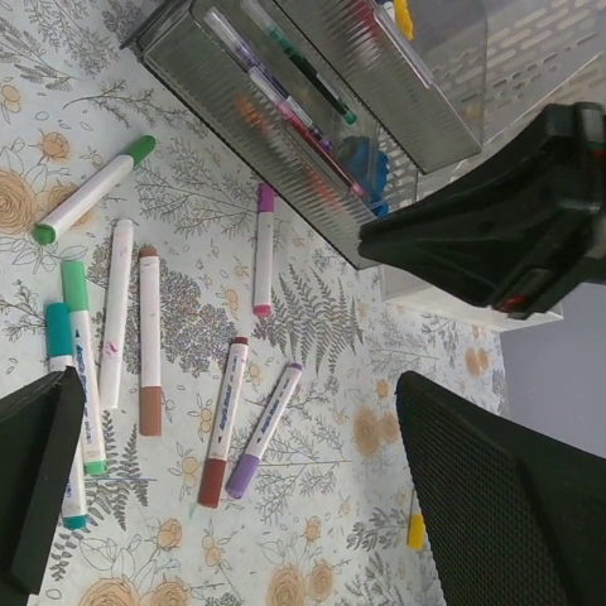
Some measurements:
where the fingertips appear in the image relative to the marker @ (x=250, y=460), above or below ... above
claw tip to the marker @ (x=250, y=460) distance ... 10 in
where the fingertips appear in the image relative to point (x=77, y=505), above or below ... above
